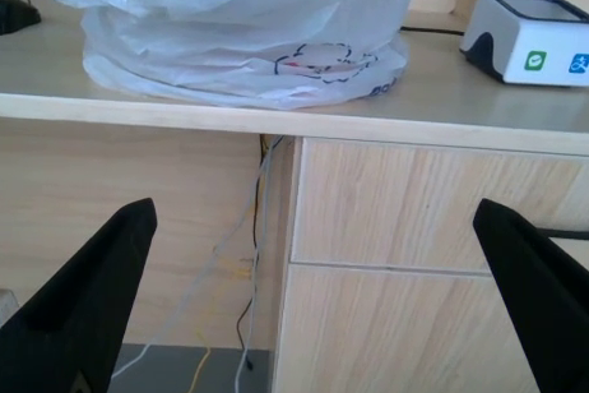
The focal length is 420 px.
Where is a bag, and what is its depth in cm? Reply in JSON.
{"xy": [251, 42], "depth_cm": 28.1}
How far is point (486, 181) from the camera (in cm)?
34.9
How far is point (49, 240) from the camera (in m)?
1.026
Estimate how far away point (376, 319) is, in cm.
46.2
